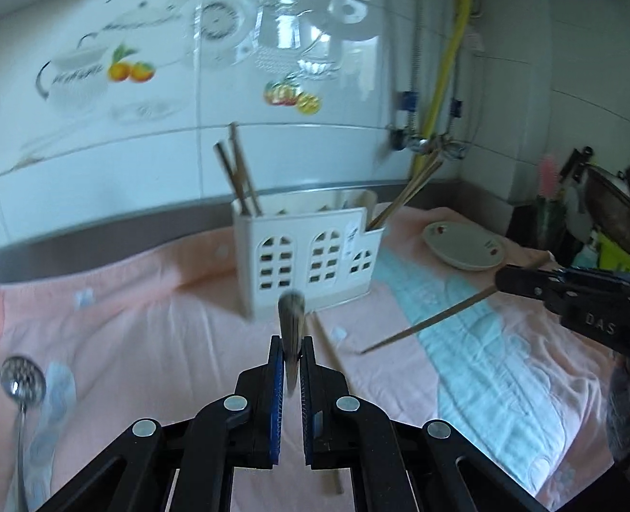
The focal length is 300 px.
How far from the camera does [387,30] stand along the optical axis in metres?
0.42

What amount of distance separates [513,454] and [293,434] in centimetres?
24.2

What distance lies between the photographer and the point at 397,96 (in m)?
0.51

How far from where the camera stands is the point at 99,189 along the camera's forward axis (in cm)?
32.5

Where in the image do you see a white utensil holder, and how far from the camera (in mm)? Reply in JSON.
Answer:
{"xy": [308, 257], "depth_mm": 348}

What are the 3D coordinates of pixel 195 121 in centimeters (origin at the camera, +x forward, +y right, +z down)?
(35.9, -16.4, -19.2)

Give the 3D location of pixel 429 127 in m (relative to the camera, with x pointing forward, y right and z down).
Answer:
(0.557, 0.249, -0.276)

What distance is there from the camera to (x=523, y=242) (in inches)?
24.30

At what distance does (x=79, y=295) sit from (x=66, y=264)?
50 mm

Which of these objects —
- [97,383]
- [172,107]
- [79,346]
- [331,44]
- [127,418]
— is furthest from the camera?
[331,44]

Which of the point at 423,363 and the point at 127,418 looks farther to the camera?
the point at 423,363

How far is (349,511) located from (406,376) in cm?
17.0

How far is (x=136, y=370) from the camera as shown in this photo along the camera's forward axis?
26.6cm

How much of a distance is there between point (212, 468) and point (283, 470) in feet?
0.69

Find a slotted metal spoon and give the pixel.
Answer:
(21, 391)

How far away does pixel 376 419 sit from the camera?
0.218ft

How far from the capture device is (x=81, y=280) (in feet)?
1.08

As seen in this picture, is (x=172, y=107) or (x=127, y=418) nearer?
(x=127, y=418)

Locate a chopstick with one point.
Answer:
[291,325]

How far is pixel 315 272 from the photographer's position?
14.36 inches
